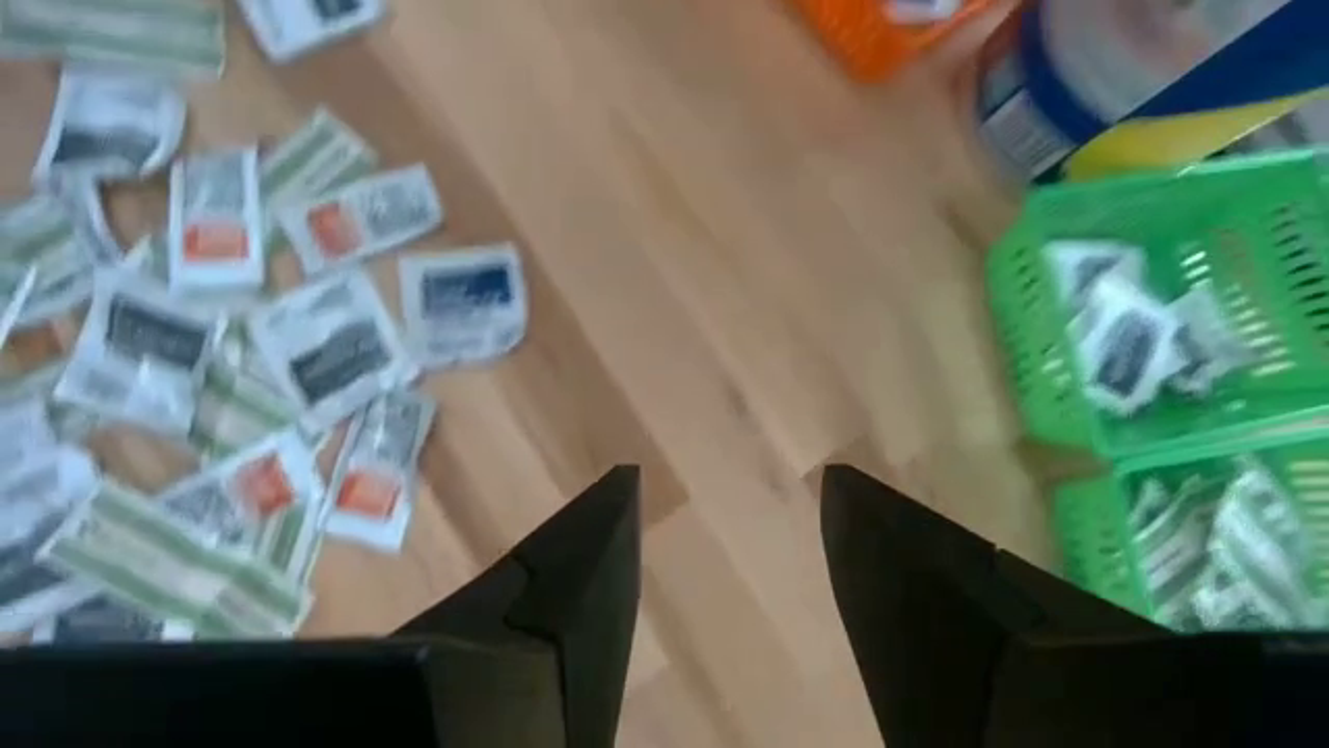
Input: If the robot picked up the green bin seen at (1226, 219), which horizontal direction would it need to carry it to reach the wipe packet seen at (389, 426)?
A) left B) right
Output: A)
Input: Would the wipe packet seen at (389, 426) be too wide to fit between fingers spread 10 mm apart?
A) Yes B) No
Output: A)
Input: In image coordinates, must the green bin seen at (1226, 219) move up or down to reach the wipe packet seen at (389, 426)?
A) up B) down
Output: B)
Input: Image-space vertical direction needed to move the wipe packet seen at (389, 426) onto the green-and-white strip packet seen at (192, 582): up or down?
A) down B) up
Output: A)
Input: Imagine someone sliding the green bin seen at (1226, 219) over to the green-and-white strip packet seen at (192, 582). Right or left, in the image?
A) left B) right
Output: A)
